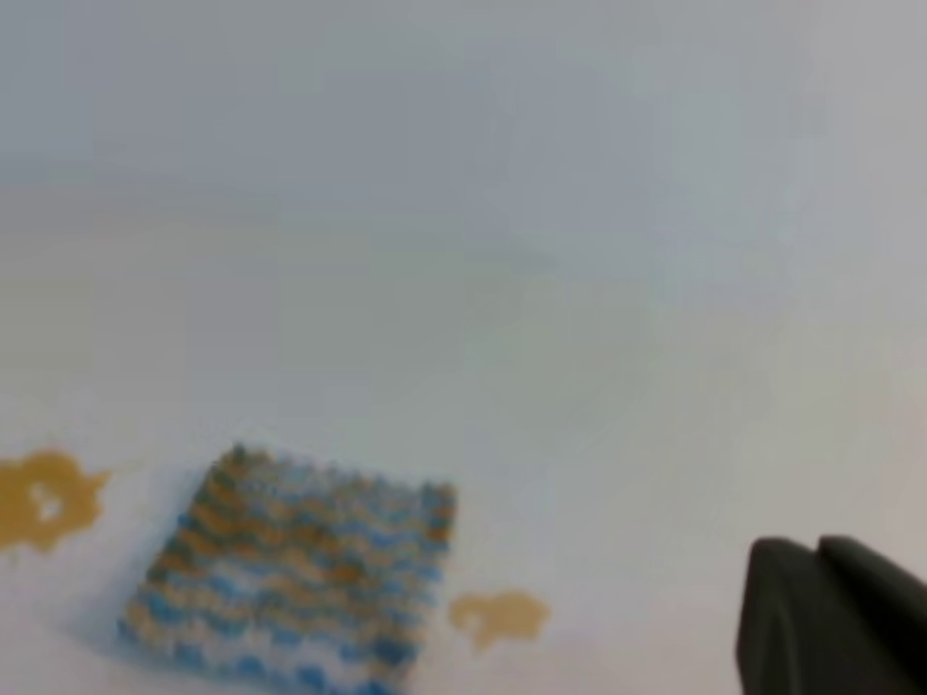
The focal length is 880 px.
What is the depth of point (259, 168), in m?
0.56
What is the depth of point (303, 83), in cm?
53.4
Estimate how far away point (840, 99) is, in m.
0.52
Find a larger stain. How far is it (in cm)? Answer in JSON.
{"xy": [44, 497], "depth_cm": 35.5}
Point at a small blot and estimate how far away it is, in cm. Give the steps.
Position in the image: (496, 616)
Edge pixels: (451, 622), (546, 618)
Apparent size = sqrt((546 - 451)**2 + (622 - 618)**2) = 95 px
Real size ~ 3.8 cm
Distance = focal length * real size / apparent size = 880 * 3.8 / 95 = 35.2 cm
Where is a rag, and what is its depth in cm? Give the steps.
Position in the image: (297, 572)
Edge pixels: (166, 544), (432, 601)
Apparent size = sqrt((432 - 166)**2 + (601 - 544)**2) = 272 px
Real size ~ 10.4 cm
Distance = focal length * real size / apparent size = 880 * 10.4 / 272 = 33.6 cm
